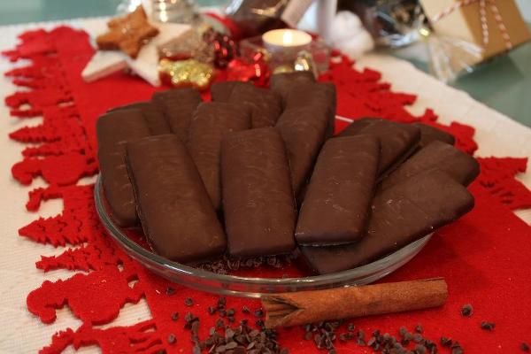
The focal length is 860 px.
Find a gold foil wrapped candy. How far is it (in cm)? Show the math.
Location: (186, 73)
Edges: (158, 70), (213, 76)
Size in the image = √((213 − 158)² + (76 − 70)²) = 55 px
Physical size ≈ 4.1 cm
Depth = focal length × physical size ÷ size in the image = 860 × 4.1 ÷ 55 = 64.1 cm
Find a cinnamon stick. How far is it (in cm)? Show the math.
Location: (352, 301)
Edges: (265, 311), (446, 290)
Size in the image = √((446 − 265)² + (311 − 290)²) = 182 px
Physical size ≈ 8.9 cm
Depth = focal length × physical size ÷ size in the image = 860 × 8.9 ÷ 182 = 42.1 cm
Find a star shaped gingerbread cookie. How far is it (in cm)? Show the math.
Location: (127, 33)
Edges: (97, 46), (149, 23)
Size in the image = √((149 − 97)² + (46 − 23)²) = 57 px
Physical size ≈ 4.4 cm
Depth = focal length × physical size ÷ size in the image = 860 × 4.4 ÷ 57 = 66.4 cm
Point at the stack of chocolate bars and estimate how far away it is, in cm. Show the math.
Location: (277, 176)
Edges: (99, 160), (471, 197)
Size in the image = √((471 − 99)² + (197 − 160)²) = 374 px
Physical size ≈ 20.0 cm
Depth = focal length × physical size ÷ size in the image = 860 × 20.0 ÷ 374 = 46.0 cm
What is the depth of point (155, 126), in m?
0.51
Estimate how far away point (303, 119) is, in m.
0.50
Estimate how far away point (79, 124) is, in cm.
58.7
